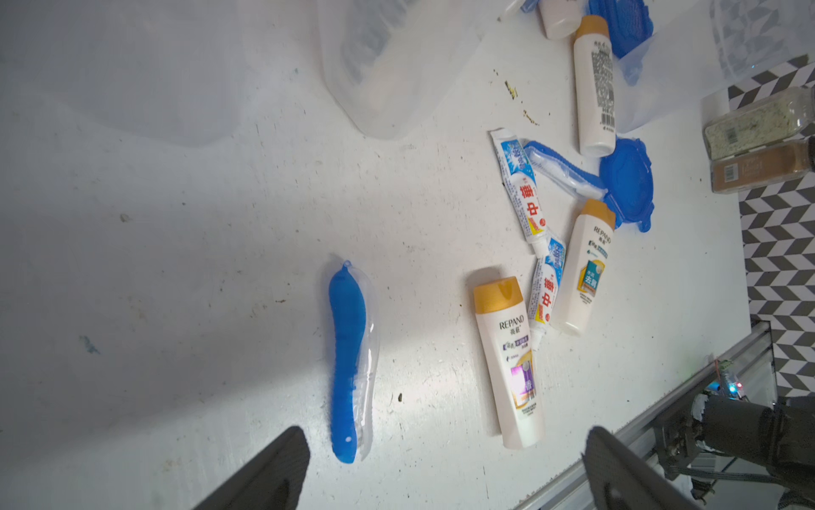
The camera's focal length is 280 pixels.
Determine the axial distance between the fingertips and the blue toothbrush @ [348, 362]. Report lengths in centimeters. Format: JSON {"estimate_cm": 6.6}
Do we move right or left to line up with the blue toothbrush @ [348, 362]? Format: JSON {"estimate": "left"}
